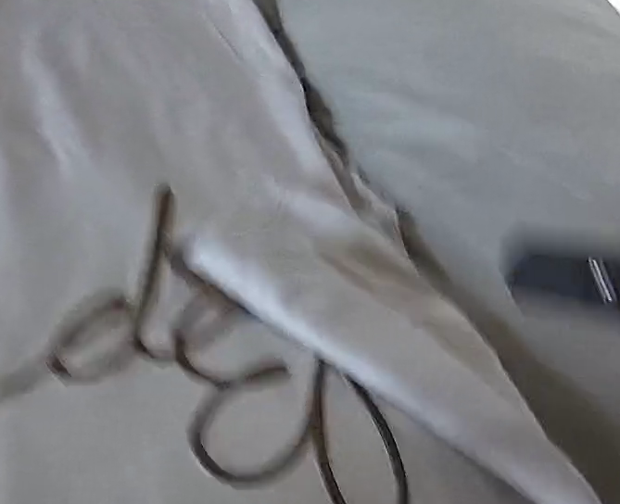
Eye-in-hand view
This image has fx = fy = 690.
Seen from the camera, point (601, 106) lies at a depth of 15.1 inches.
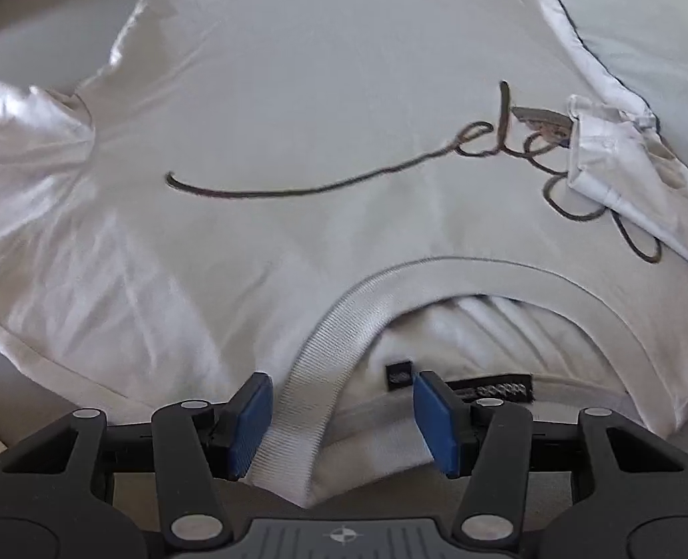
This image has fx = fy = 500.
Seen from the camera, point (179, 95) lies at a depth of 12.0 inches.
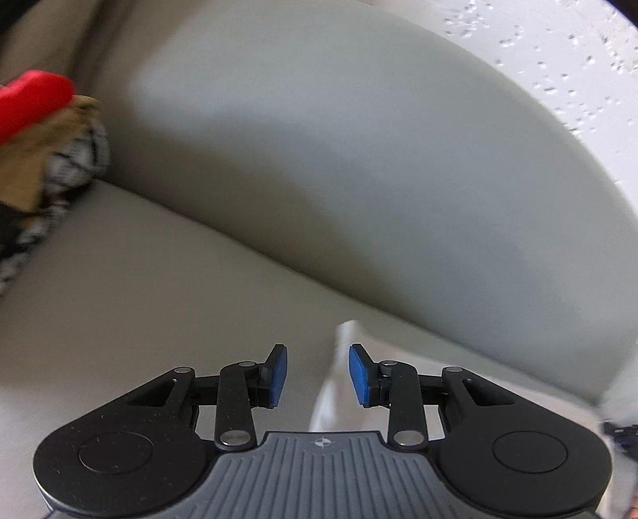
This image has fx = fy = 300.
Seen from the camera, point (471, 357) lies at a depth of 11.4 inches.
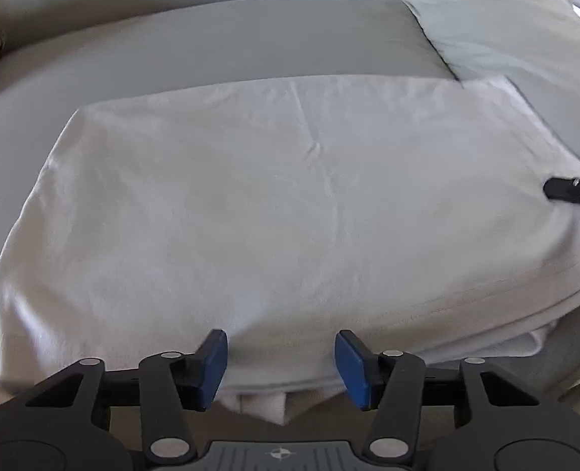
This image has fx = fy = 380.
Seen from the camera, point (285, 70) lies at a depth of 14.4 inches.
